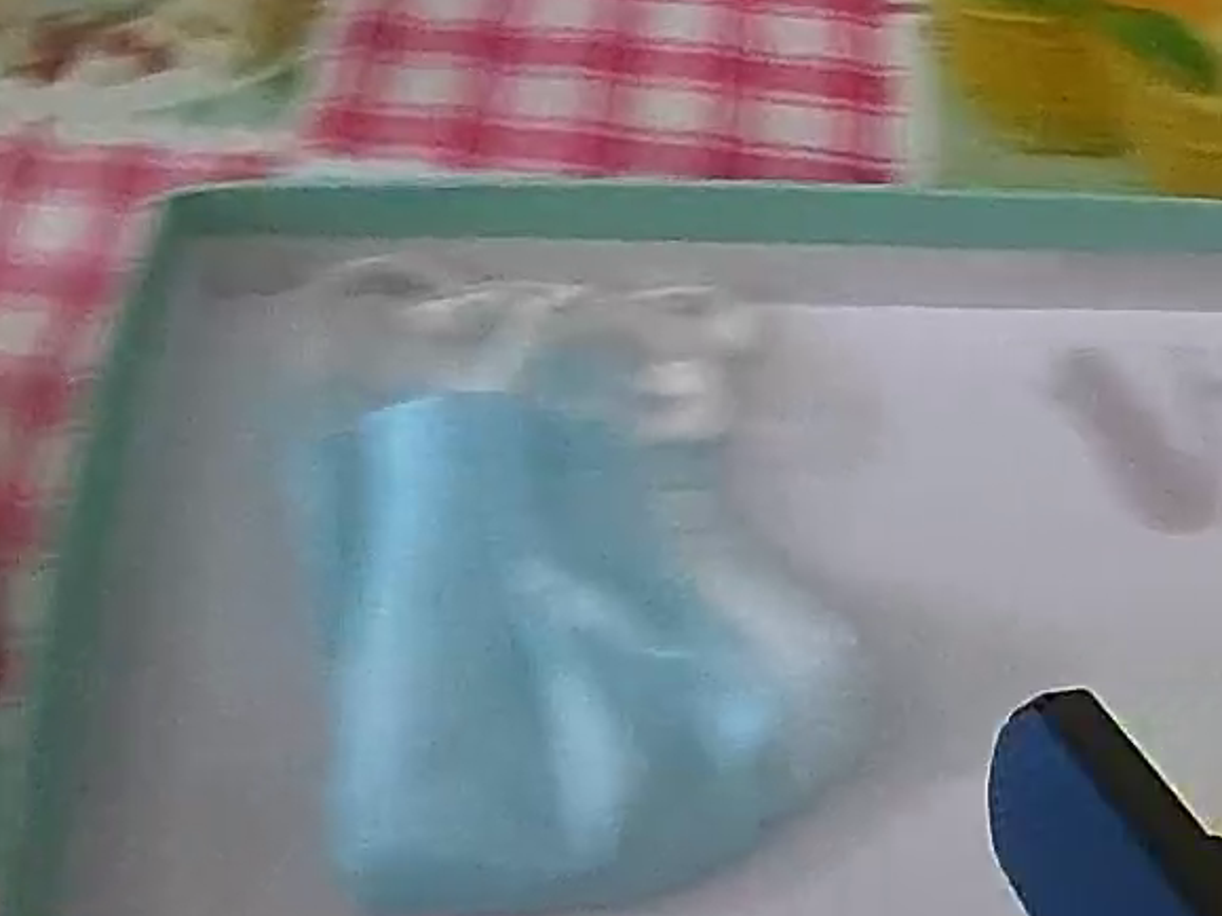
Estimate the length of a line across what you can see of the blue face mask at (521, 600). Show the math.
Physical span: about 7.1 cm
Edges: (323, 619), (783, 577)
Apparent span = sqrt((783 - 323)^2 + (619 - 577)^2) = 462 px
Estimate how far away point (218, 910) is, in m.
0.181
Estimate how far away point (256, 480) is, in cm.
21.9
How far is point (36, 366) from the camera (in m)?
0.241
